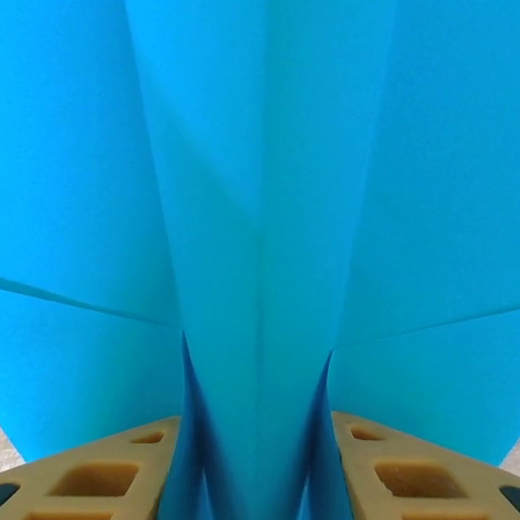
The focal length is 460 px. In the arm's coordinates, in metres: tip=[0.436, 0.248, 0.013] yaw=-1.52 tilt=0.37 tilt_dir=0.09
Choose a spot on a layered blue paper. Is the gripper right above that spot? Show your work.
Layered blue paper: at (293, 182)
Spot straight below the gripper: (258, 433)
Offset right in the picture ~ 0.006 m
Offset up in the picture ~ 0.050 m
Picture right, in the arm's axes = (cos(yaw), sin(yaw)) = (cos(-1.52), sin(-1.52)) = (0.051, -0.999)
Picture up, in the arm's axes = (-sin(yaw), cos(yaw)) = (0.999, 0.051)
Move = offset right * picture right + offset up * picture up = 0.006 * (0.051, -0.999) + 0.050 * (0.999, 0.051) = (0.050, -0.003) m
Target = tip + move = (0.436, 0.248) + (0.050, -0.003) = (0.486, 0.245) m
Length of the move = sqrt(0.050**2 + (-0.003)**2) = 0.050 m
Lined up (within 0.02 m)? 0.050 >= 0.02, so no
